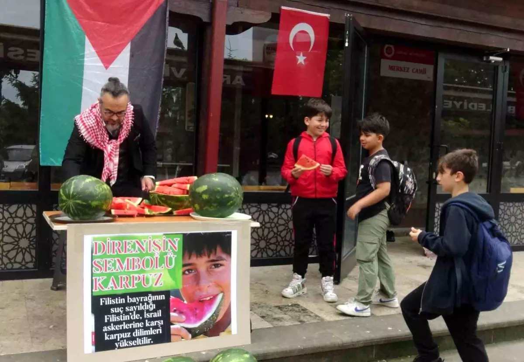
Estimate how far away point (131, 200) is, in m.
3.48
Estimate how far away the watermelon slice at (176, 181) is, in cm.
367.8
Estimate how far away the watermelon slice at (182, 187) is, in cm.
360.9
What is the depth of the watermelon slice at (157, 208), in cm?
343.4
